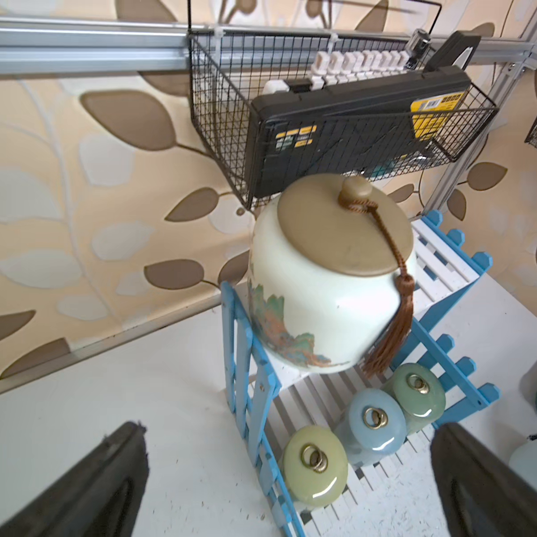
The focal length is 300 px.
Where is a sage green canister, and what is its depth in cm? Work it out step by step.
Position in the image: (414, 386)
Opposite edges: (398, 404), (438, 382)
Span in pixels = √((438 − 398)² + (404 − 382)²) = 46 px
True span ≈ 6.9 cm
Depth = focal length × true span ÷ span in pixels = 300 × 6.9 ÷ 46 = 45.0 cm
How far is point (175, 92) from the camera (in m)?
0.340
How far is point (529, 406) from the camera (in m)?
0.564
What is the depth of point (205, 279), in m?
0.580
